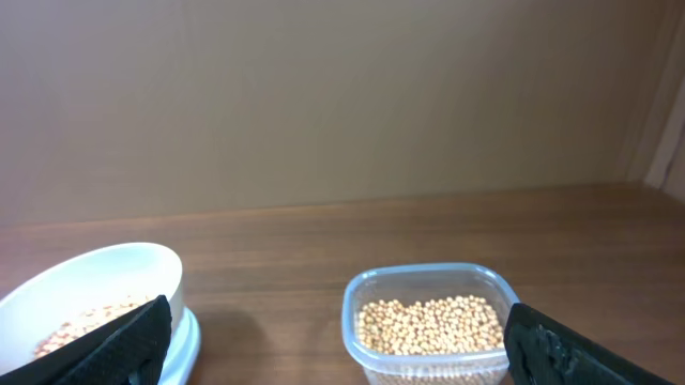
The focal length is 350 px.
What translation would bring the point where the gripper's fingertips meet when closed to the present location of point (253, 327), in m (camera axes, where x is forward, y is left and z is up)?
(0.310, 0.100, -0.124)

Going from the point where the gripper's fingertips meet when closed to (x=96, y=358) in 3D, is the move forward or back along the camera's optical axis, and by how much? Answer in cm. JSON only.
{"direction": "back", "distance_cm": 2.9}

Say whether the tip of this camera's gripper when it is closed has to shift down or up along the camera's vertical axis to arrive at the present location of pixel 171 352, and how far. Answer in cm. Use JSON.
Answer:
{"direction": "down", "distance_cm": 12.2}

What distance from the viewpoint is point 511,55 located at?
0.544 meters

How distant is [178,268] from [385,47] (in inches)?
16.85

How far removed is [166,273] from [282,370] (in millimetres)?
164

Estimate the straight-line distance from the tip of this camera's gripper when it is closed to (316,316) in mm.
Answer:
337

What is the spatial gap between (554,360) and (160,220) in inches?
27.50

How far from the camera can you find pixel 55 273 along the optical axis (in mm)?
363

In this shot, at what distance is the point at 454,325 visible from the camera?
0.349 meters

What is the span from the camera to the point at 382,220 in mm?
590

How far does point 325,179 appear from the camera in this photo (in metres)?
0.641

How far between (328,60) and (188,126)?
0.865 ft

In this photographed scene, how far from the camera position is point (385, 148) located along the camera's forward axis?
0.614m

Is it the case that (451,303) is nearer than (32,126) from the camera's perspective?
Yes

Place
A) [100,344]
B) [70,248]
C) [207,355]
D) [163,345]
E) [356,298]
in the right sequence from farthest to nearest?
[70,248] > [207,355] > [356,298] > [163,345] > [100,344]

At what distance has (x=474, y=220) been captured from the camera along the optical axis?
0.567m

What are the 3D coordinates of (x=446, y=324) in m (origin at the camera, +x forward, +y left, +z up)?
(0.353, -0.110, -0.135)

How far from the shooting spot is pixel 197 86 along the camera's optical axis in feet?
1.851

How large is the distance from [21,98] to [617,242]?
95.5 centimetres

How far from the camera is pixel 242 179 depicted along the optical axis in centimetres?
64.1

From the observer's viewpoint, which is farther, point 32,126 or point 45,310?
point 32,126

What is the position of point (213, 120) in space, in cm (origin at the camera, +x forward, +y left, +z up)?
(59.0, 21.4, 12.2)

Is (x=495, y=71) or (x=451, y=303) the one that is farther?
(x=495, y=71)

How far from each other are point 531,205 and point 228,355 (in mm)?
524

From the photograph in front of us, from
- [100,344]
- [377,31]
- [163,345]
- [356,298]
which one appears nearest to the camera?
[100,344]

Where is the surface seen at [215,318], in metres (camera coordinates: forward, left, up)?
(0.421, 0.150, -0.154)
